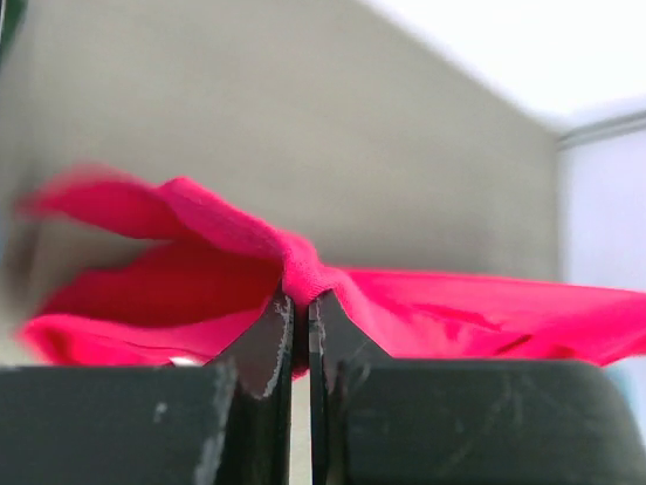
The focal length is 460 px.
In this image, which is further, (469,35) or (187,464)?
(469,35)

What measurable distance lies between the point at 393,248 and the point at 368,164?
103 mm

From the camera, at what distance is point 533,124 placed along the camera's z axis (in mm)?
789

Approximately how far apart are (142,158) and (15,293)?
134 millimetres

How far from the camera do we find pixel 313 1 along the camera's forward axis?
0.497 meters

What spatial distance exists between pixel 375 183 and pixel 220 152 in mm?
195

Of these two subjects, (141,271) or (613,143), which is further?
(613,143)

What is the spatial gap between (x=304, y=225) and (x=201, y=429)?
0.435m

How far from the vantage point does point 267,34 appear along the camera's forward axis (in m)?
0.455

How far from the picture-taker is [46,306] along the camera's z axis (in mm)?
317

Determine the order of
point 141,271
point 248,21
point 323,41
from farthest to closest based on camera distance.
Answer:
point 323,41, point 248,21, point 141,271

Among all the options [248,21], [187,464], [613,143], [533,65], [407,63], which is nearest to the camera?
[187,464]

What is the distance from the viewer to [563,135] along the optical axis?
86.5 cm

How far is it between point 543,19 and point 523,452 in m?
0.701

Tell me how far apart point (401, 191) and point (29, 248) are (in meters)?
0.394

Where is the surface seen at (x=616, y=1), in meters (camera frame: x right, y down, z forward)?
(0.361, -0.296, 0.559)

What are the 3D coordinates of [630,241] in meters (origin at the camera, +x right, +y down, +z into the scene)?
(0.533, -0.001, 0.798)

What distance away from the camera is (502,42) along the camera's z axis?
650 millimetres

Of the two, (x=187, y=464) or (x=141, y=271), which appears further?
(x=141, y=271)

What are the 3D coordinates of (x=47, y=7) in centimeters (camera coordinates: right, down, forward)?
(-20.6, -17.5, 33.2)

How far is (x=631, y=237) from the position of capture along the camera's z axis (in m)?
0.798

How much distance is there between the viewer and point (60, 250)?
326 millimetres

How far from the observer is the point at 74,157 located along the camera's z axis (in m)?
0.336
